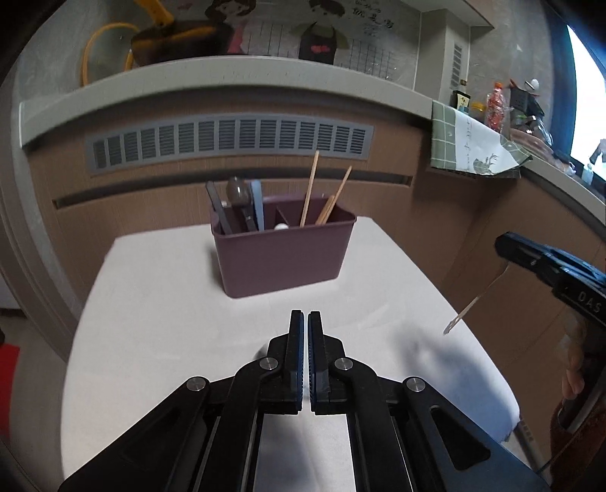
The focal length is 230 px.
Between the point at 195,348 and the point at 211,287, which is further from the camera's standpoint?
the point at 211,287

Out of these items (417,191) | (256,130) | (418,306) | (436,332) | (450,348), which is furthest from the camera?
(417,191)

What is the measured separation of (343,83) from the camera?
1.108 feet

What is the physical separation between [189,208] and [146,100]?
0.24 meters

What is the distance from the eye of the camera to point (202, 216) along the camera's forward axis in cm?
44.2

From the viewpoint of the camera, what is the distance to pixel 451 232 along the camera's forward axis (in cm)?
72.2

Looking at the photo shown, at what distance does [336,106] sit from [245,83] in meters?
0.18

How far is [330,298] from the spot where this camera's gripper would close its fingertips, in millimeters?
208

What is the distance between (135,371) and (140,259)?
223mm

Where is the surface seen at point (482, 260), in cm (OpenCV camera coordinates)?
(69.0, 1.6, 70.7)

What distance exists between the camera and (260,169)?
1.407 feet

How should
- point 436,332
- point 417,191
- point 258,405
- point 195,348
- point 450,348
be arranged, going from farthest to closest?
point 417,191, point 436,332, point 450,348, point 195,348, point 258,405

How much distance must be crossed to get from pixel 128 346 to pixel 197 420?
0.856 feet

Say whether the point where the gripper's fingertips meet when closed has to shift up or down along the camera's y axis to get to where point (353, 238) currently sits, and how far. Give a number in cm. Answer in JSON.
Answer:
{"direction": "up", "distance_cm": 7.1}

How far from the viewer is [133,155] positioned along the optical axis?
0.32m

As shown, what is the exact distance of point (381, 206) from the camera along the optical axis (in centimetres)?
56.1

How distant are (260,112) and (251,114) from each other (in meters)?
0.02

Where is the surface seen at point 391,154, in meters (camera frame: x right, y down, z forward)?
(0.204, -0.238, 0.482)

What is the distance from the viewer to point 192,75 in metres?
0.26

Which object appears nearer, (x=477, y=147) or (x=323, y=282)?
(x=323, y=282)

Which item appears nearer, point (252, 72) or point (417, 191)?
point (252, 72)

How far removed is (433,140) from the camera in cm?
43.8

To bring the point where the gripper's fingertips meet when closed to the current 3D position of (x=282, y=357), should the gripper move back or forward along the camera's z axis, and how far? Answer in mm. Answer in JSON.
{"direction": "back", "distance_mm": 46}

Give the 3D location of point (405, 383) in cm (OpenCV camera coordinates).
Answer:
(3.4, 4.3, 6.4)

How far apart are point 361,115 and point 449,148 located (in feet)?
0.79

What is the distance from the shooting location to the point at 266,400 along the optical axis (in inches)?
2.49

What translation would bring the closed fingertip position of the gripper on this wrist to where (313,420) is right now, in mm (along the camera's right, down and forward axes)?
(10, 129, 60)
